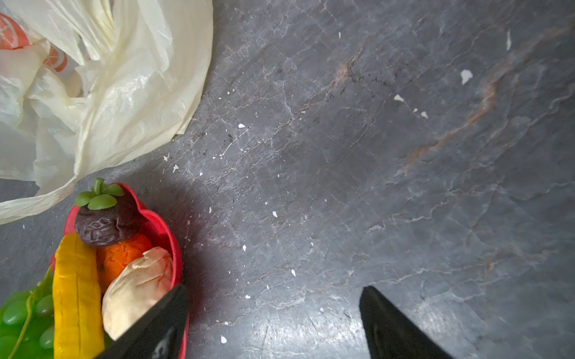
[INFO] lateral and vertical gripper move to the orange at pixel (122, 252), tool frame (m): 0.18 left and 0.09 down
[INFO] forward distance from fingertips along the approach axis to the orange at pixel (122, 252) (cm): 11
